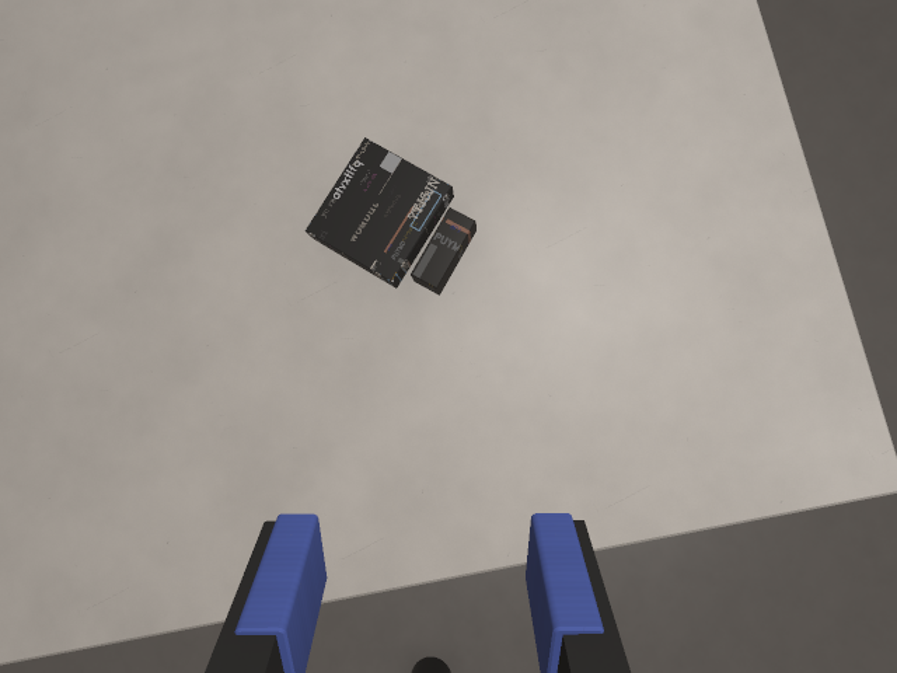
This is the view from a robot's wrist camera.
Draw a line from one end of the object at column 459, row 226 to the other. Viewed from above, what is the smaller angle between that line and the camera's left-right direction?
about 60°

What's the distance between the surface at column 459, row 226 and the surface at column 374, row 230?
about 57 mm

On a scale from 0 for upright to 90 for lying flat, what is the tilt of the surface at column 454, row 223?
about 90°

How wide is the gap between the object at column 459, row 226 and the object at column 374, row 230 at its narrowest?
about 6 mm

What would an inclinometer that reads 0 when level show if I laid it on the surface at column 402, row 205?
about 0°

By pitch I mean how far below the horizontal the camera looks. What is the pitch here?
about 82°

